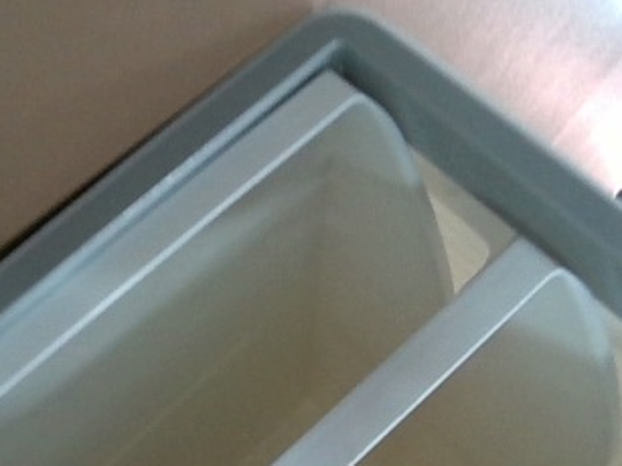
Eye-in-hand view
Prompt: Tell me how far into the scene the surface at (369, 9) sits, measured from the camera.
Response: Depth: 23 centimetres.

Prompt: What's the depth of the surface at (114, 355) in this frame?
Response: Maybe 22 centimetres.

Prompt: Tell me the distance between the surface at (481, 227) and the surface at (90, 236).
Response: The distance is about 10 centimetres.

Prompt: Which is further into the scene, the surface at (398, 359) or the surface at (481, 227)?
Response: I'd go with the surface at (481, 227).

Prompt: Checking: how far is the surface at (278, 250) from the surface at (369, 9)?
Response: Around 8 centimetres, point to point.

